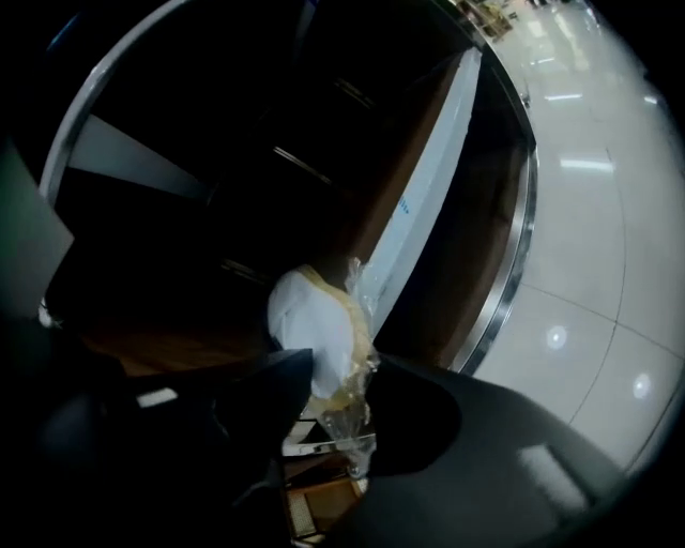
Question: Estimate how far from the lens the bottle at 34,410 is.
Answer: bottle not visible

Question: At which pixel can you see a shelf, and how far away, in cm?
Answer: 455,150, 14.8 cm

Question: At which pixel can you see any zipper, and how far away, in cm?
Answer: no zipper visible

